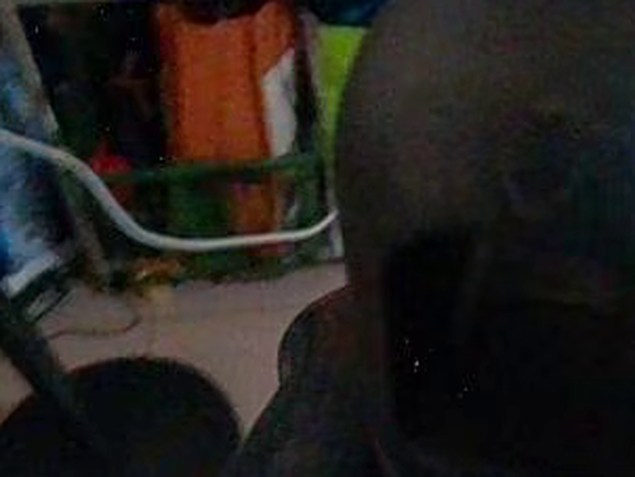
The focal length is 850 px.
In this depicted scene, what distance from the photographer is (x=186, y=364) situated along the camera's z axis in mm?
1024

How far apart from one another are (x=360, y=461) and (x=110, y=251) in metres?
1.026

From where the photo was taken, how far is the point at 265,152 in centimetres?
92.3

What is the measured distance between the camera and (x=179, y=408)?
38.31 inches

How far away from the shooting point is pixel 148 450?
94.0 centimetres

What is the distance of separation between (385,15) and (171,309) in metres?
1.054

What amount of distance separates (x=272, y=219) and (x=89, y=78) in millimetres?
254

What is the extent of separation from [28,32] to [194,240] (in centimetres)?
26.4

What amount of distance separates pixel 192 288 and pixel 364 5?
0.435 metres

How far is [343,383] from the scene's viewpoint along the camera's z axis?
0.068 metres

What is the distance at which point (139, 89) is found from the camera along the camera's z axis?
0.950 m

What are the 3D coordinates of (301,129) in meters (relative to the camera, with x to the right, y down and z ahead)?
(-0.015, -0.120, 0.953)

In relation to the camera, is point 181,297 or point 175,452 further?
point 181,297

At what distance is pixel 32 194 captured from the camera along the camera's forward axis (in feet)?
3.355

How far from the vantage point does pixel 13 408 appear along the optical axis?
3.316ft

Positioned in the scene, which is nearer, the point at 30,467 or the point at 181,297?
the point at 30,467

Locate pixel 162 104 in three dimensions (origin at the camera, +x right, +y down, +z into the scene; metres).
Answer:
(-0.159, -0.141, 0.933)

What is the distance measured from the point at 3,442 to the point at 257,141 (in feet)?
1.407

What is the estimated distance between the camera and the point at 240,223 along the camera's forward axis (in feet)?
3.239

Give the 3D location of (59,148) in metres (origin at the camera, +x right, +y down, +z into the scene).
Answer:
(-0.268, -0.095, 0.947)
